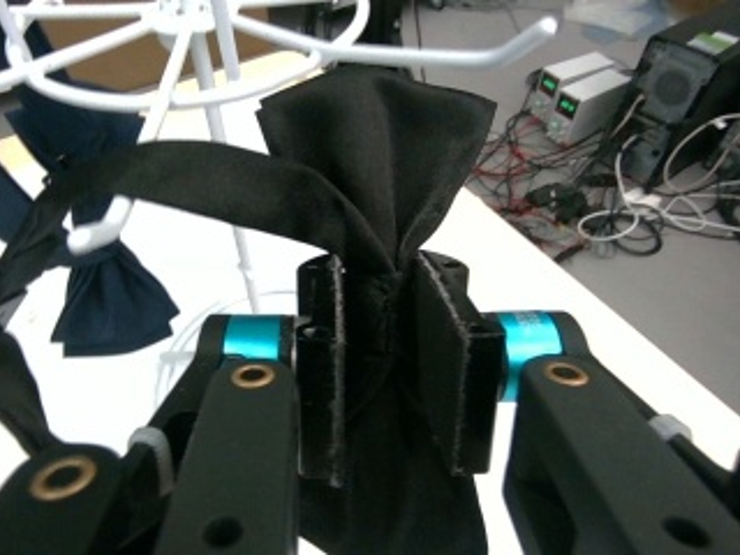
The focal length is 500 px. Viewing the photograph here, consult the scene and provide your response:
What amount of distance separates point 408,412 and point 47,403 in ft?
0.897

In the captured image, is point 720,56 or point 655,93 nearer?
point 720,56

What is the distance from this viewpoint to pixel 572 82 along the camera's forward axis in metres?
1.441

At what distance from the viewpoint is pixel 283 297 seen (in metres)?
0.329

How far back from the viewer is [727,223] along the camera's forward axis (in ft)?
4.296

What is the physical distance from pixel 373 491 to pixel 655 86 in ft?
4.670

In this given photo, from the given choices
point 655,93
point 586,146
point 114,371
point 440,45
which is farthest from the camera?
point 440,45

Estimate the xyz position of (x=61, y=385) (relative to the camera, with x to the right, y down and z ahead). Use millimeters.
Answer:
(-184, 64, 283)

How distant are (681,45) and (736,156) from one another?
1.250 feet

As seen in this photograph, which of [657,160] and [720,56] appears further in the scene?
[657,160]

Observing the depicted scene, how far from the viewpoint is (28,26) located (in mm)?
140

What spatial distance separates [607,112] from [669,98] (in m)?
0.235

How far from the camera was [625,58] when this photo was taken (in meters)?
1.860

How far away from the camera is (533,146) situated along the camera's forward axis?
5.033ft

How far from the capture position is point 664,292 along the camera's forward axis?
1188 millimetres

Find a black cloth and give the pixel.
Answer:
(380, 163)

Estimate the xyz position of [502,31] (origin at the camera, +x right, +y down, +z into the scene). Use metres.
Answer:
(0.517, -0.968, 2.014)

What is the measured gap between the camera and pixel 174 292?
0.330 meters
